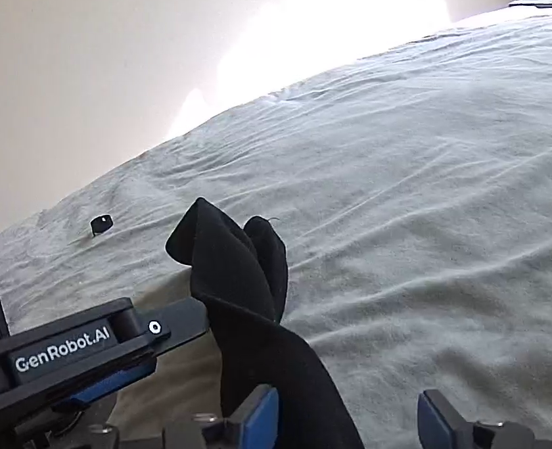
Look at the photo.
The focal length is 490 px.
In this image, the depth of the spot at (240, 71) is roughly 1.47 meters.
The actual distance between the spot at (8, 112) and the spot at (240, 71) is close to 0.72 meters.
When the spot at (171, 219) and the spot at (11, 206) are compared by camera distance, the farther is the spot at (11, 206).
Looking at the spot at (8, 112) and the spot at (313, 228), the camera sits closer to the spot at (313, 228).
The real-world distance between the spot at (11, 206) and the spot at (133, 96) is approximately 0.49 meters.
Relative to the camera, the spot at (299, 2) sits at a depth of 1.47 meters.
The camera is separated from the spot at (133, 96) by 1.38 meters.
